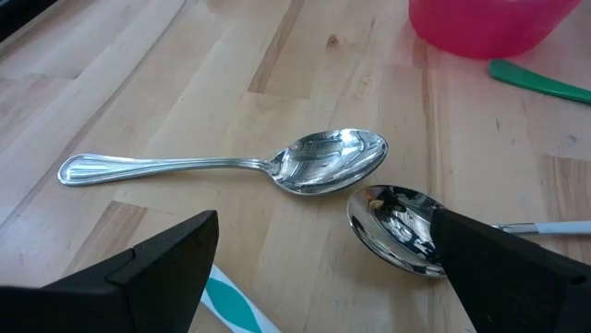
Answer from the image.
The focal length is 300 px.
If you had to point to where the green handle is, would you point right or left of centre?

right

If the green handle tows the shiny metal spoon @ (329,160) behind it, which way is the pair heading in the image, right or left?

right

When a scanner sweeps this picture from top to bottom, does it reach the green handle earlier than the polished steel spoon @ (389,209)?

yes

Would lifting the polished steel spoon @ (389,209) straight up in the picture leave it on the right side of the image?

yes

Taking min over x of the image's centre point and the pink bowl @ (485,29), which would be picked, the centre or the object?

the centre

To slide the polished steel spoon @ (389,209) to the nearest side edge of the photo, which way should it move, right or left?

right

